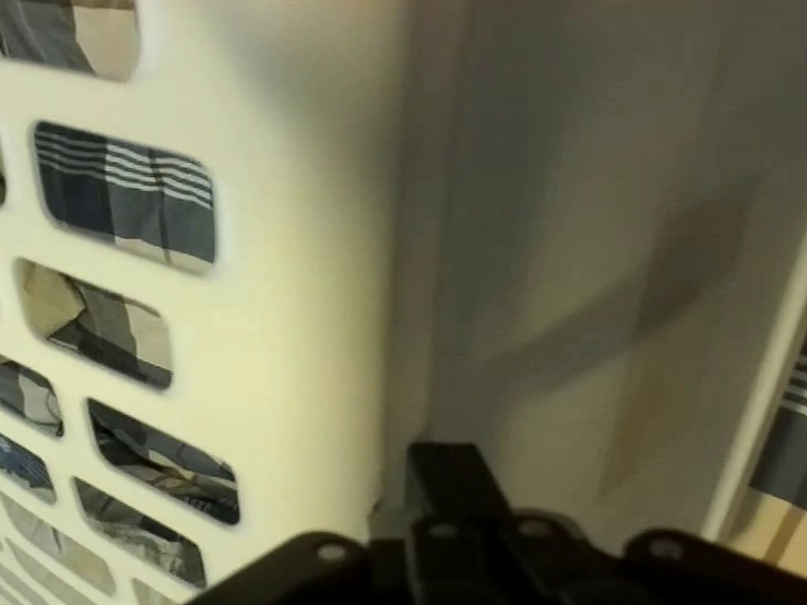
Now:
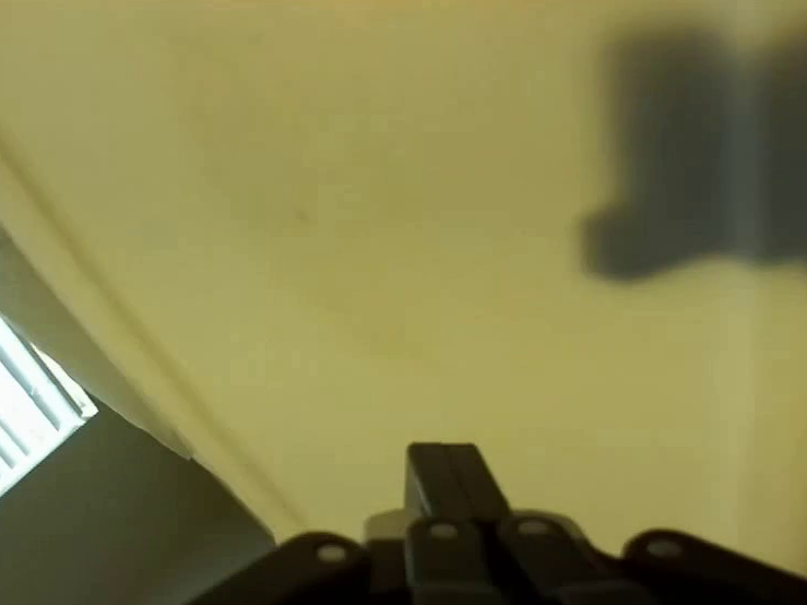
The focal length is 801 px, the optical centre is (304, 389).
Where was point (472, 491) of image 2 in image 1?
on the gripper
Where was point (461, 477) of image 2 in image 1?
on the gripper
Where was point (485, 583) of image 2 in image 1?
on the gripper
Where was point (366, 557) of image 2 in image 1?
on the gripper
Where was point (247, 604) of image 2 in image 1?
on the gripper
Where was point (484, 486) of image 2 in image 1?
on the gripper
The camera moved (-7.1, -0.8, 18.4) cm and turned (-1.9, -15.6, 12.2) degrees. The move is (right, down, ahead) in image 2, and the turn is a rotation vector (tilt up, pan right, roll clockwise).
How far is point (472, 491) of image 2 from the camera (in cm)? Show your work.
In image 1: it moves with the camera, so can't triangulate
Depth ≈ 14.3 cm
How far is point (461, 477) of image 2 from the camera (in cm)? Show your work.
In image 1: it moves with the camera, so can't triangulate
Depth ≈ 14.9 cm
